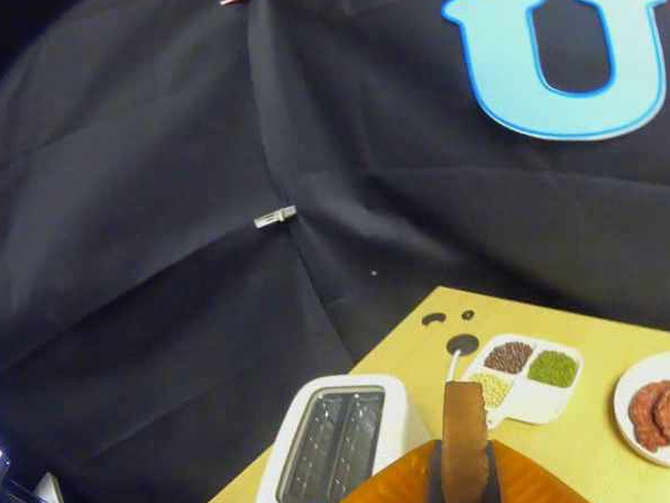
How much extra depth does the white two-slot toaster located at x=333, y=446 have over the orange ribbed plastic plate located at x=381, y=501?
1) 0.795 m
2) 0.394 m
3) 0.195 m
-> 3) 0.195 m
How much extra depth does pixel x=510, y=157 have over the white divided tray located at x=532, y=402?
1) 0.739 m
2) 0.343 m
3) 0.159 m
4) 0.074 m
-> 3) 0.159 m
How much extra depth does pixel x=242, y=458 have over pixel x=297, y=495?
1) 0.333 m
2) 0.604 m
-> 2) 0.604 m
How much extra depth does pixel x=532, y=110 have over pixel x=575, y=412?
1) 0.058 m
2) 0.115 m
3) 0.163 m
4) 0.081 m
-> 2) 0.115 m
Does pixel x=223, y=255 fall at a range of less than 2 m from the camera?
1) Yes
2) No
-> 1) Yes
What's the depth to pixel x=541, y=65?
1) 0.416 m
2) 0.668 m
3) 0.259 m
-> 1) 0.416 m
